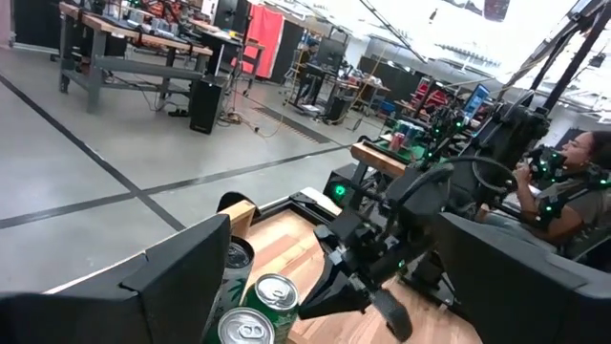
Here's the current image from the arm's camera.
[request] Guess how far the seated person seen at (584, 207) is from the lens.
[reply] approx. 1.44 meters
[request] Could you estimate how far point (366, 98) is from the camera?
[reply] approx. 5.39 meters
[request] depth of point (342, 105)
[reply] approx. 5.38 meters
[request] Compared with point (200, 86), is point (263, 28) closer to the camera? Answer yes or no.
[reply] no
